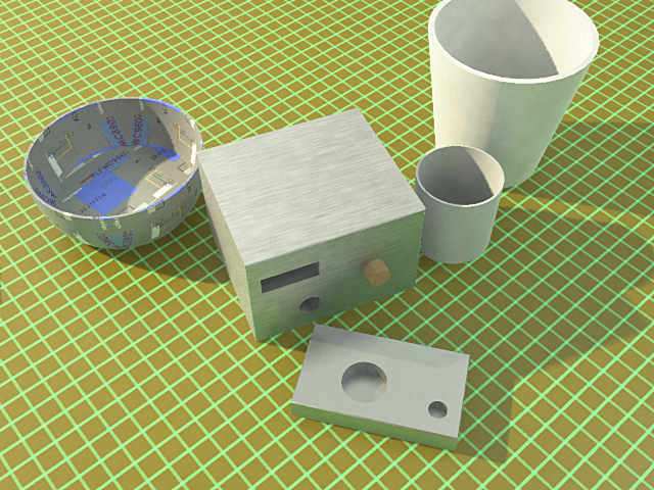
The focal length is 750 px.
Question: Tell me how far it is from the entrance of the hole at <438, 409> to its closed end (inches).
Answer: 0.2

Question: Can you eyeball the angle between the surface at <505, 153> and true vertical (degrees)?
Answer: 9

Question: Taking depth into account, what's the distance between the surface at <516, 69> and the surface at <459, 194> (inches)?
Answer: 3.3

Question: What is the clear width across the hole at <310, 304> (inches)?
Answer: 0.4

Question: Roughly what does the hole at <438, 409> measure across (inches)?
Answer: 0.3

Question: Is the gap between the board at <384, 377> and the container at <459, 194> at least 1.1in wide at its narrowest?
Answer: yep

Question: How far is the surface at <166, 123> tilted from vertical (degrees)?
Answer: 8

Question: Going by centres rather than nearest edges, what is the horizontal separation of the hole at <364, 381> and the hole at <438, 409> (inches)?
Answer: 1.3

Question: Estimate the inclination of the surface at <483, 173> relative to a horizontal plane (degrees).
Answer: 90

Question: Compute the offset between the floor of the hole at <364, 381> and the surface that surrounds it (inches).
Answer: 0.3

